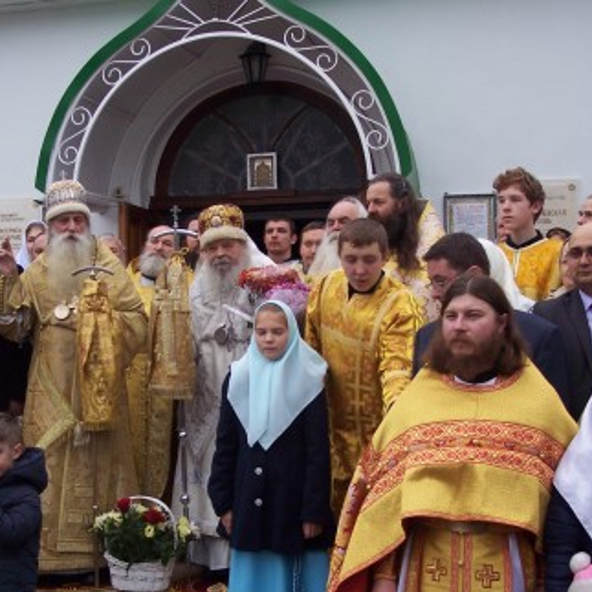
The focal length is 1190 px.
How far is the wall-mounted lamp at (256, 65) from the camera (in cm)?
982.0
